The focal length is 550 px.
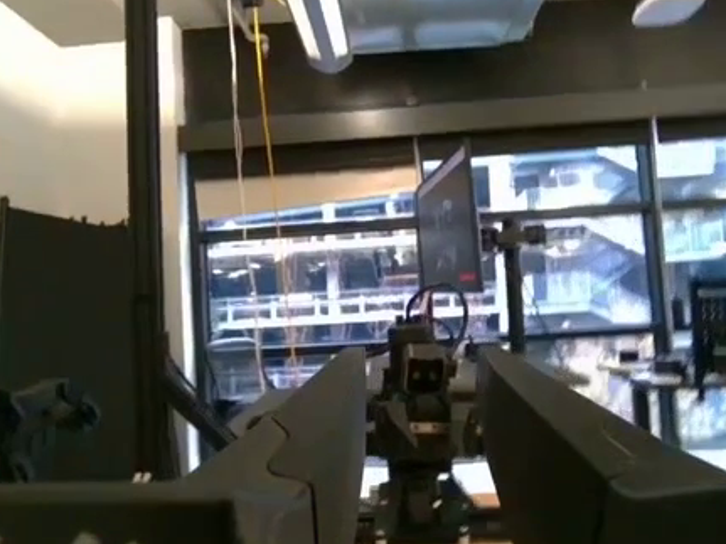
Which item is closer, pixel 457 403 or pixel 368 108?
pixel 457 403

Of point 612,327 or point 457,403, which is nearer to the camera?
point 457,403

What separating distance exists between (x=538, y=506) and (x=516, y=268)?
1.576 m

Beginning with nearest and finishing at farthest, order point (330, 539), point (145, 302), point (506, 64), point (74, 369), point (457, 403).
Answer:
1. point (330, 539)
2. point (457, 403)
3. point (145, 302)
4. point (74, 369)
5. point (506, 64)

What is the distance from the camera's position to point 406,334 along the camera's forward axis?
64.9 cm

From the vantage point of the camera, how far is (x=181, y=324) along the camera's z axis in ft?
12.589

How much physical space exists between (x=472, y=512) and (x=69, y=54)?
4.163 meters

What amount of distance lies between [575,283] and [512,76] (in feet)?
5.360

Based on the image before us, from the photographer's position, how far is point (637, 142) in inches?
160.73

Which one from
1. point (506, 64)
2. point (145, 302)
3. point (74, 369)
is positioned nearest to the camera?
point (145, 302)

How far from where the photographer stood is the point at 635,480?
0.056 metres

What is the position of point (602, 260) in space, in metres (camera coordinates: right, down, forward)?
(1.845, -0.091, 4.148)

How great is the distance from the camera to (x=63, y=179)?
371.9 cm

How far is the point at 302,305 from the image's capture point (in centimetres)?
411.2

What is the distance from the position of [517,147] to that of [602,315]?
145.0 cm

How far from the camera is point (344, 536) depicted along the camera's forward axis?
0.256ft

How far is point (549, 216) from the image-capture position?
4173 mm

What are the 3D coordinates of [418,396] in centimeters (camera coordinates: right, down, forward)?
(6.2, 13.7, 59.9)

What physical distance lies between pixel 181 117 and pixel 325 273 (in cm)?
162.5

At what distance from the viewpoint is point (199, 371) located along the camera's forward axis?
3.932m

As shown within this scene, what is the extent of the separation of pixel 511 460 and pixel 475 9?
3.821m

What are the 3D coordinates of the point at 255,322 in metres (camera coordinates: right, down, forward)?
(-0.809, 0.381, 4.127)
